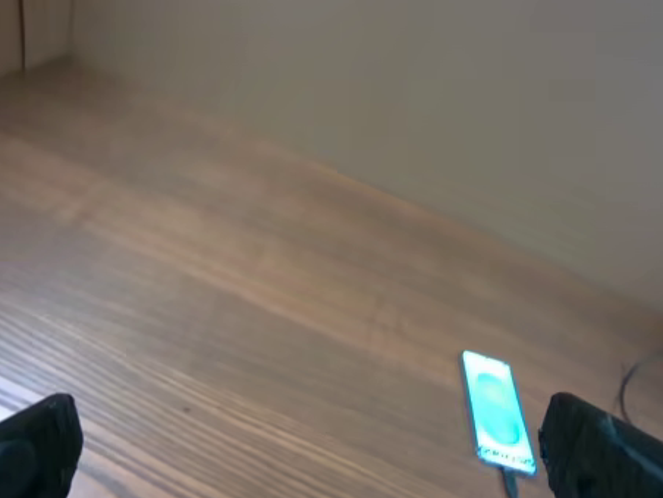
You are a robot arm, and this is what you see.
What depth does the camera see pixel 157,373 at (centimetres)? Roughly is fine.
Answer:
43cm
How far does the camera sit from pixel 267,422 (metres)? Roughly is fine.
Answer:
0.44m
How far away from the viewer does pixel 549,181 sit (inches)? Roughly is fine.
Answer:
31in
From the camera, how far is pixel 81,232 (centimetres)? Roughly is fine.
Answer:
52cm
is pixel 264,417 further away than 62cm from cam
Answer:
no
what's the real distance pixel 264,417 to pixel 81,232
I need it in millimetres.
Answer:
292mm
